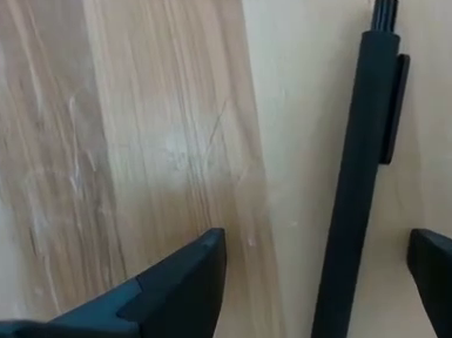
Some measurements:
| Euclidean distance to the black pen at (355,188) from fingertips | 0.022 m. |
